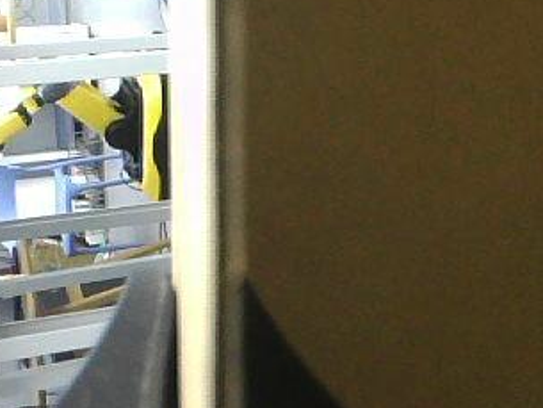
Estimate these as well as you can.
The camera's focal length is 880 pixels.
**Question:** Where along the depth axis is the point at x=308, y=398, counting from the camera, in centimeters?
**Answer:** 9

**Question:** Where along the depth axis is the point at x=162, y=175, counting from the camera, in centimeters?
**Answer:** 342

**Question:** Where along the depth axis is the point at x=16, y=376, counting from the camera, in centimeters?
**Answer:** 189

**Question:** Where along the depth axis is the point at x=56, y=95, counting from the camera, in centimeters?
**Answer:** 349

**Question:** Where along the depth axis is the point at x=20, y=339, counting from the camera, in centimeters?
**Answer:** 177

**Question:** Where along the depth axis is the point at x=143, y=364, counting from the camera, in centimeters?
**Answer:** 9

